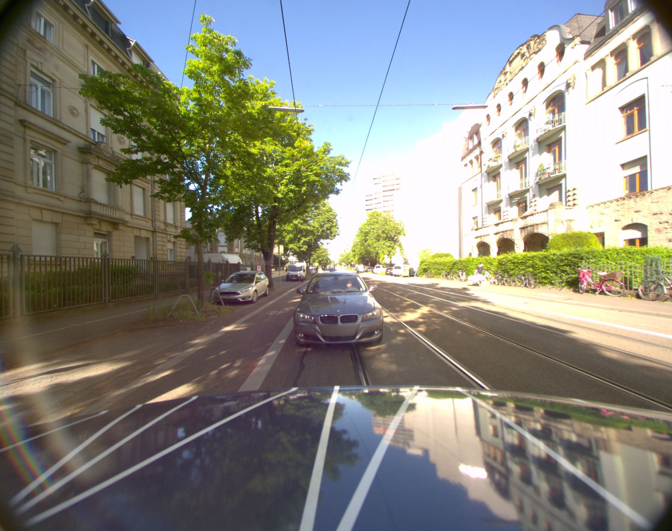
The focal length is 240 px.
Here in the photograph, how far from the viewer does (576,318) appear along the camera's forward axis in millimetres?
7069

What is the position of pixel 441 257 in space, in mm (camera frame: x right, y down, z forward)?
(12270, -1246, 27860)

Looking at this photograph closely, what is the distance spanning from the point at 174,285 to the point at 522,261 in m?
20.3

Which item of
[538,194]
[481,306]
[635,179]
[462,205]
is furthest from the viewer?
[462,205]

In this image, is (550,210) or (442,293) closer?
(442,293)

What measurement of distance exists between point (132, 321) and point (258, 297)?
499 cm

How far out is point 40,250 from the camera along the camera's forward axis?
11959 millimetres

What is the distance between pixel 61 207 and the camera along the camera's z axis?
1272 cm

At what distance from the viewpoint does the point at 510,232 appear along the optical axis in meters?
20.2

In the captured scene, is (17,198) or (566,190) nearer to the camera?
(17,198)

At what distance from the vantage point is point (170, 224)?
833 inches

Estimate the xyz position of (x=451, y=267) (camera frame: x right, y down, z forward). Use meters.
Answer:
(10.91, -0.06, 22.57)

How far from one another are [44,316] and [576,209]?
2726cm

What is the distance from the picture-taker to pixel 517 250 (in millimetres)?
19621

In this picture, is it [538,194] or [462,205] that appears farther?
[462,205]

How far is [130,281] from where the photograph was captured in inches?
426

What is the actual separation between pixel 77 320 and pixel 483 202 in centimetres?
3298

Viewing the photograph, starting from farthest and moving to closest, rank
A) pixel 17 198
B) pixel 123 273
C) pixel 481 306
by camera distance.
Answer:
pixel 17 198 → pixel 123 273 → pixel 481 306

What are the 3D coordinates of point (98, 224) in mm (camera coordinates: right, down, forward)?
(-14930, -2707, 14765)

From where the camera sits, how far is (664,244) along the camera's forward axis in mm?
12340

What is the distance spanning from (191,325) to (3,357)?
327 centimetres

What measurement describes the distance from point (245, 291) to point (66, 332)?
534 cm

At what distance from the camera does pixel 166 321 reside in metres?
6.91
